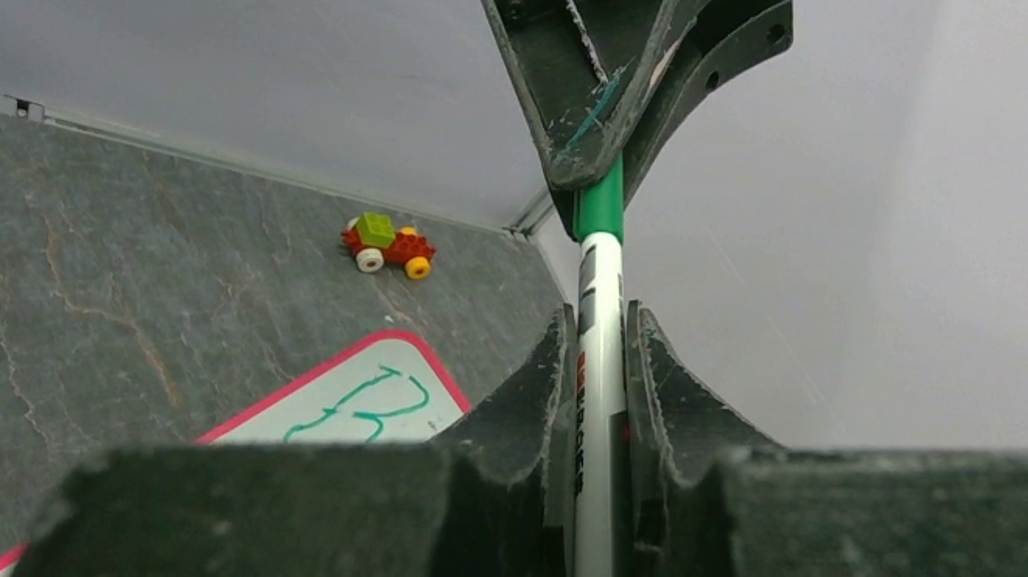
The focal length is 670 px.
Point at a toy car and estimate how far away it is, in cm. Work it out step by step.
Location: (381, 244)
Endpoints: (342, 238), (434, 252)
Span in pixels = sqrt((434 - 342)**2 + (252 - 238)**2) = 93 px
True span ~ 10.7 cm
Depth = focal length * true span / span in pixels = 670 * 10.7 / 93 = 77.1 cm
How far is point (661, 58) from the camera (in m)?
0.19
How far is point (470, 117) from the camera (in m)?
0.90
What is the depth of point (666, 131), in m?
0.21
